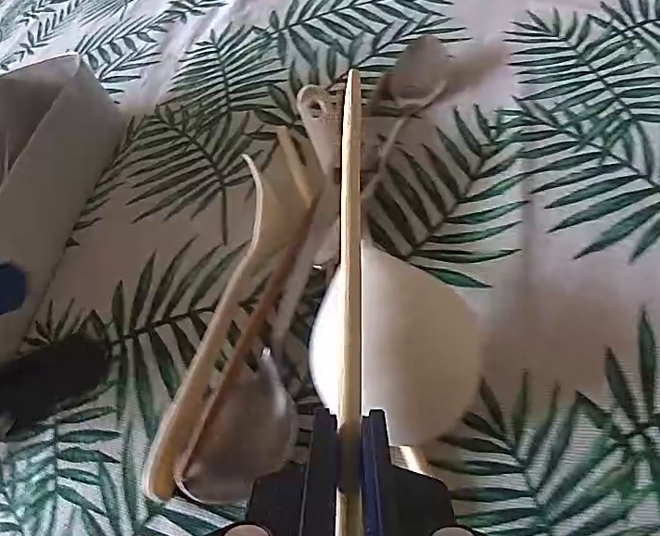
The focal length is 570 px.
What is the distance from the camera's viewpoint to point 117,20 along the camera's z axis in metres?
0.428

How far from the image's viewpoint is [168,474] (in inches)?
7.37

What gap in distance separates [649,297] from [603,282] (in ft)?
0.058

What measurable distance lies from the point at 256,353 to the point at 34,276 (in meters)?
0.136

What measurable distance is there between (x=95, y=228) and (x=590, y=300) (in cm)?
23.8

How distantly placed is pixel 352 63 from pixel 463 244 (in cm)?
13.6

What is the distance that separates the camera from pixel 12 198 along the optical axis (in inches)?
9.70

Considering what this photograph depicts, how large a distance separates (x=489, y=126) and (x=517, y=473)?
15.0 centimetres

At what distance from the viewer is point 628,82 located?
234 mm

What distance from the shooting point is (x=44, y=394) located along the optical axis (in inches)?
5.26

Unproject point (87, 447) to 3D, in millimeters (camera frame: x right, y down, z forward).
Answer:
(-100, 73, 213)

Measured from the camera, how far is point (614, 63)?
0.243 meters

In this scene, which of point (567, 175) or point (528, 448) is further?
point (567, 175)

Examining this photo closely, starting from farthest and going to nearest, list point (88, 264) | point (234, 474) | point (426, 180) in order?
point (88, 264), point (426, 180), point (234, 474)

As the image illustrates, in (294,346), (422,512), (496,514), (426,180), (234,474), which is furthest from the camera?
(426,180)

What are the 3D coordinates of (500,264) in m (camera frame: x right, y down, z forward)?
(0.062, -0.002, 0.203)

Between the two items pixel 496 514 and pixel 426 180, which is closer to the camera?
pixel 496 514

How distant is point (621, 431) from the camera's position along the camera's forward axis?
15.8 cm

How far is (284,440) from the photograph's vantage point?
190 millimetres

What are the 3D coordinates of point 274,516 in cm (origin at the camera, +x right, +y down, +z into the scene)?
(-0.9, 4.0, 8.6)

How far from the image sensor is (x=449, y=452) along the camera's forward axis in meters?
0.173

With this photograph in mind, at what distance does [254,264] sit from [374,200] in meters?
0.056

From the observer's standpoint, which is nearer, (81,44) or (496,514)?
(496,514)
